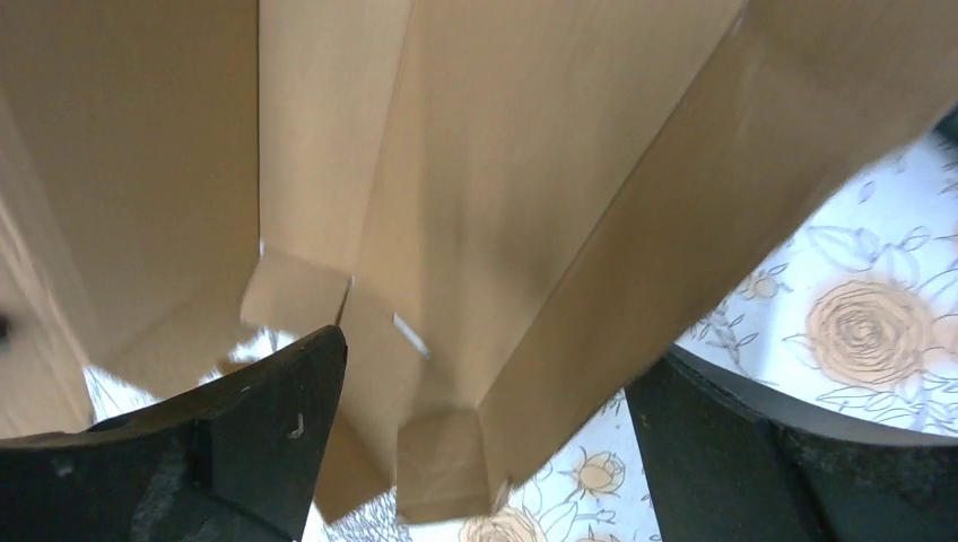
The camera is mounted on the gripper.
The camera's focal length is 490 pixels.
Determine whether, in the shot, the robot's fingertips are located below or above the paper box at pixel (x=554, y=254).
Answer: below
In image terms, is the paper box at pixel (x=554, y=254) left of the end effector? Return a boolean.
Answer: false
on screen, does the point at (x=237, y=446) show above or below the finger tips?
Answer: below
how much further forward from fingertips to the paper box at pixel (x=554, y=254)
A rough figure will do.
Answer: 1 inch
